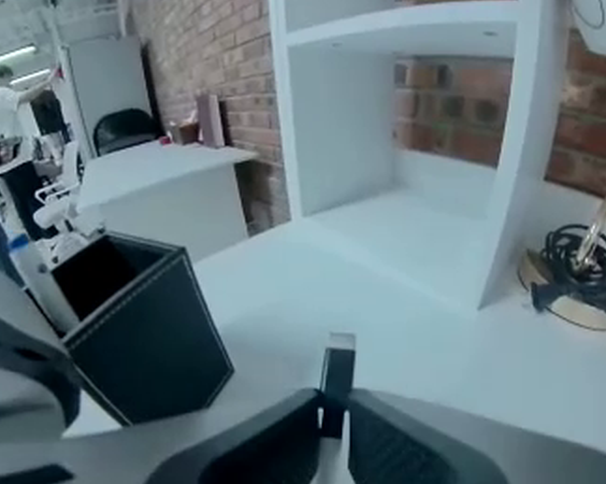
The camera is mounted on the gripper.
camera to the point at 382,303 distance pls
(Unit: centimetres) Number only.
26.4

What is the distance between the camera and the box at 139,318? (Unit: centimetres) Number only.
13.3

Which is nearer to the camera, would you say: the black cap at 335,384 or the point at 320,199?
black cap at 335,384

In the actual world, the box at 139,318 is how far from the point at 335,81? (Unit: centimetres) Number only.
37.1

